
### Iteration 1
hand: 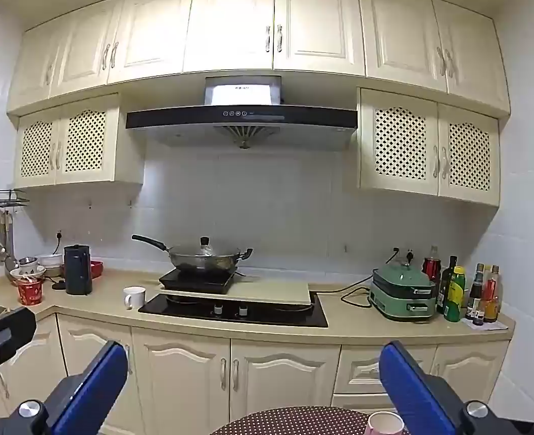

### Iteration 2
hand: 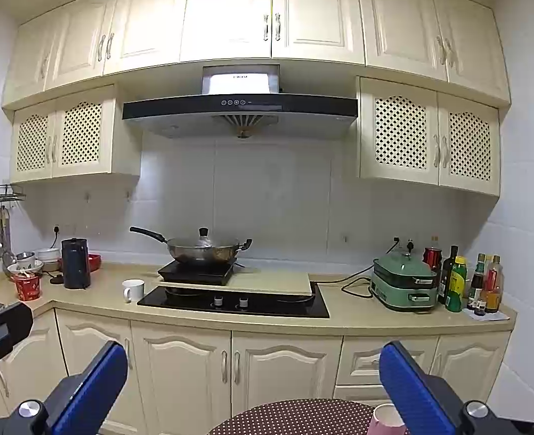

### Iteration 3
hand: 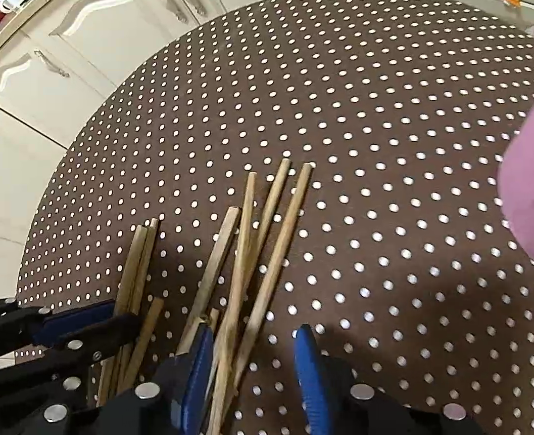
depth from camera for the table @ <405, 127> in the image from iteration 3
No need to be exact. About 157 mm.

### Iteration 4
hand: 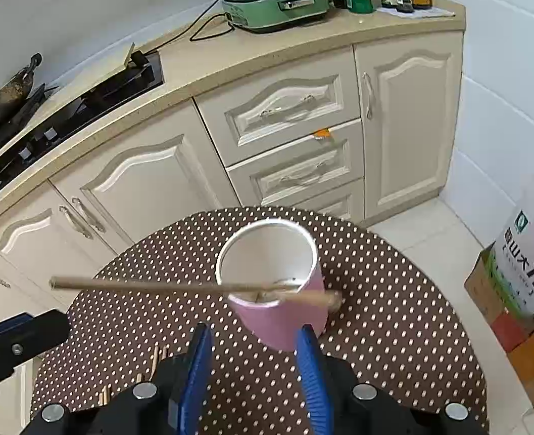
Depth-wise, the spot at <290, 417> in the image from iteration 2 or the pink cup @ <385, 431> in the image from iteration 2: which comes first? The pink cup @ <385, 431> in the image from iteration 2.

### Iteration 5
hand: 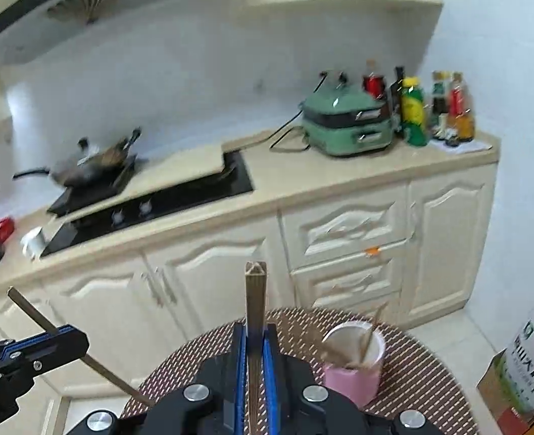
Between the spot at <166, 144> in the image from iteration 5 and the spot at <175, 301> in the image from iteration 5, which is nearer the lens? The spot at <175, 301> in the image from iteration 5.

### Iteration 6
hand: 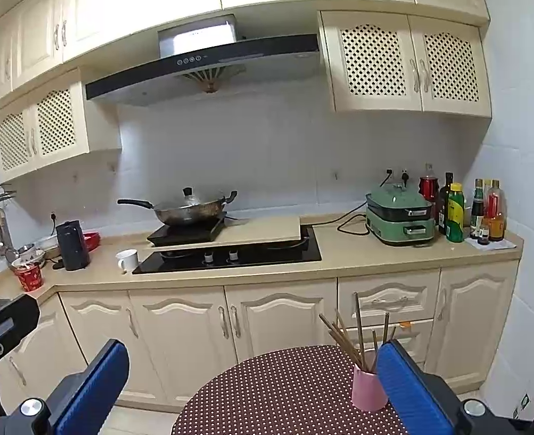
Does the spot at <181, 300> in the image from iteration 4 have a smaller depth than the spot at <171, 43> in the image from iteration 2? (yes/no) Yes.
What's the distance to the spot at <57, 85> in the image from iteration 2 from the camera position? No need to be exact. About 1170 mm.
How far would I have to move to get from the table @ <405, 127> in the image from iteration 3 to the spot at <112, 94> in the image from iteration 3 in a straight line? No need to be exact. About 249 mm.
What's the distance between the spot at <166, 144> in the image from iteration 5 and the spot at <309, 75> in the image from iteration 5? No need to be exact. About 670 mm.
